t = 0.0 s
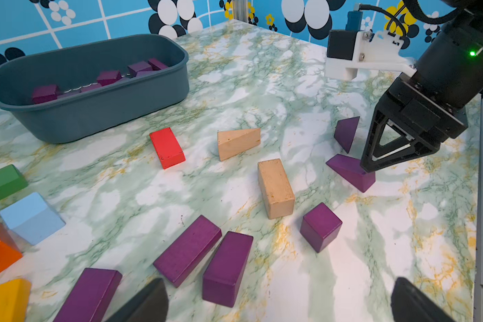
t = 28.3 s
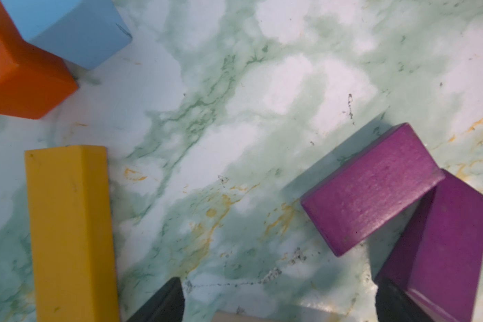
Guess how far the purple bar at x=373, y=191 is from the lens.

Its depth is about 10.3 centimeters.

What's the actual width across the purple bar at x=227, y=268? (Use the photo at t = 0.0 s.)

3.2 centimeters, roughly.

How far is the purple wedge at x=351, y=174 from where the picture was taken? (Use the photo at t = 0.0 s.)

I'd estimate 29.6 centimeters.

